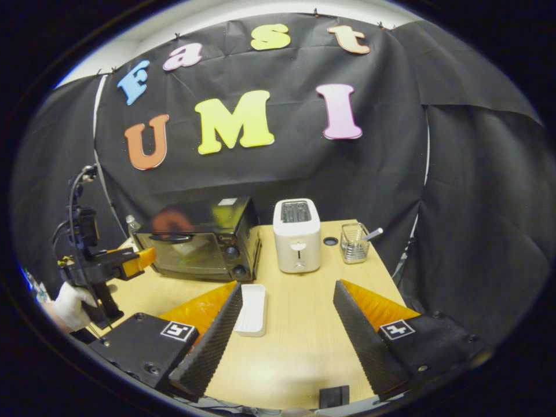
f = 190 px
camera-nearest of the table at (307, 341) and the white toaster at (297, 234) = The table
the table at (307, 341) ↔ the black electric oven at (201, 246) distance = 14.4 inches
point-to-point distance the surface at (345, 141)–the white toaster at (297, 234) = 20.6 inches
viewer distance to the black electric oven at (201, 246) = 17.0 inches
